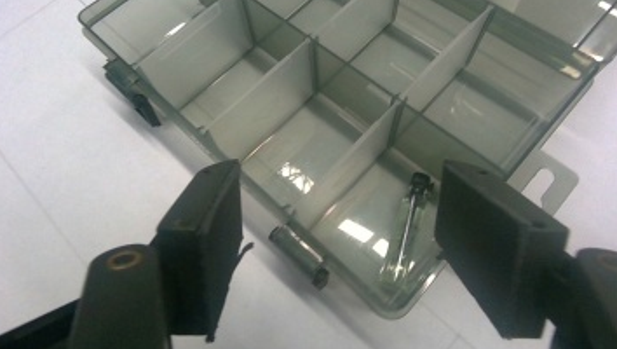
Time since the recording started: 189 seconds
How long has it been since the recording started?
It has been 189 seconds since the recording started.
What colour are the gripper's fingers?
Black
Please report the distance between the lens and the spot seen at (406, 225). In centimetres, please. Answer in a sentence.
The camera is 17 cm from the spot seen at (406, 225).
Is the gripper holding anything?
No, its fingers are open and it doesn't appear to be holding anything.
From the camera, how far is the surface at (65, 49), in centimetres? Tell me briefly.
Estimated at 23 cm.
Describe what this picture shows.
A see-through plastic box divided into compartments sits on a pale surface, with a small clear tube with a dark end in one compartment and gripper fingers in the foreground.
